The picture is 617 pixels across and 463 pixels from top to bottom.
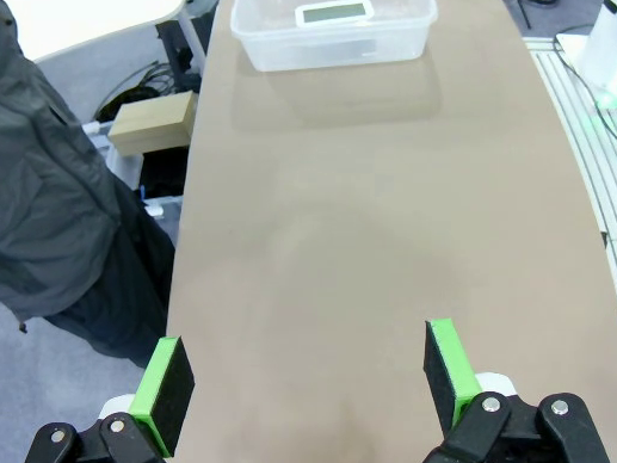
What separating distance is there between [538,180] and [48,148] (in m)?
0.70

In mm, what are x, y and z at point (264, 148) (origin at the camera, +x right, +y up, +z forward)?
(-66, 124, 640)

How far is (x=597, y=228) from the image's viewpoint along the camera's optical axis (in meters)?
0.52

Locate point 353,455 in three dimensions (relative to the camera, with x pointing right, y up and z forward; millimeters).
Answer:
(51, -252, 443)

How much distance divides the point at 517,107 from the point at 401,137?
206mm

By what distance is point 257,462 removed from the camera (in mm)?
450

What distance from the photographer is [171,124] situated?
62.18 inches

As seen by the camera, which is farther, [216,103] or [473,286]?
[216,103]

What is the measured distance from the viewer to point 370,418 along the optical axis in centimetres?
46.0

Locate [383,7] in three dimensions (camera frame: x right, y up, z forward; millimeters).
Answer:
(145, 425, 743)

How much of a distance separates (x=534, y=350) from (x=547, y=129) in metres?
0.34

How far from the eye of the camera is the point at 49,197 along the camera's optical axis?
519 millimetres

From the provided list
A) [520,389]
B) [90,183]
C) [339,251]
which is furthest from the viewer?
[90,183]

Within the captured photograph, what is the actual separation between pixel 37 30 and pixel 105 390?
4.063 ft

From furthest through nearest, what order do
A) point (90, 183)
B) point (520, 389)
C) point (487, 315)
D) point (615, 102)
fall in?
point (615, 102)
point (90, 183)
point (487, 315)
point (520, 389)

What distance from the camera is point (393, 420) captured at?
0.46 m

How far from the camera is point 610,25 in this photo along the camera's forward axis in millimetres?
652

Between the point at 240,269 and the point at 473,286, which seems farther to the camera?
the point at 240,269

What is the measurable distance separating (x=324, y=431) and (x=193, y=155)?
441 millimetres

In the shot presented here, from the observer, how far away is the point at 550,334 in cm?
46.9

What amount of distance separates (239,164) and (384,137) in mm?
219

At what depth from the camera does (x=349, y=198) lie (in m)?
0.59
